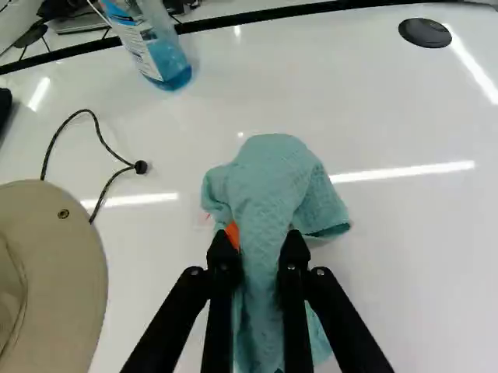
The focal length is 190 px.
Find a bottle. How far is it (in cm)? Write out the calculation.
Pixel: (154, 48)
Opposite edges: (128, 50), (173, 26)
Size in the image = √((173 − 128)² + (50 − 26)²) = 51 px
Actual size ≈ 7.1 cm
Depth = focal length × actual size ÷ size in the image = 190 × 7.1 ÷ 51 = 26.5 cm
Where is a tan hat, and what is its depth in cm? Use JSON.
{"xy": [52, 260], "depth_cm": 20.1}
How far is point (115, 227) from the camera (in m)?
0.220
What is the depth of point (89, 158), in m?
0.263
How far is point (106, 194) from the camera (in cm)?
23.9
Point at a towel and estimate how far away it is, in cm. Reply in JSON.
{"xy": [275, 188], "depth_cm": 11.9}
